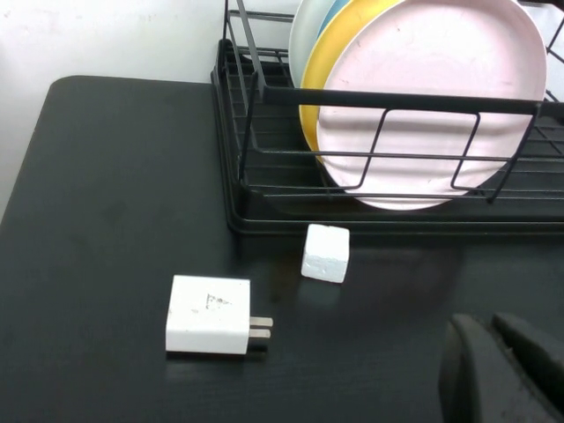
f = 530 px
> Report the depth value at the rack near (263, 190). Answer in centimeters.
48.6 cm, roughly.
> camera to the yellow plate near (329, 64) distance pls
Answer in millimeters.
About 436 mm.
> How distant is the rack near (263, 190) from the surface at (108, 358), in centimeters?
About 20.6 cm, straight-line.
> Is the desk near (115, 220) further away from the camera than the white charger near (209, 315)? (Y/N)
Y
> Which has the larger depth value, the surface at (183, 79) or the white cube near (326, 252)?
The surface at (183, 79), I'd say.
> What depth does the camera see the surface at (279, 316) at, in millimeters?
Roughly 389 mm.
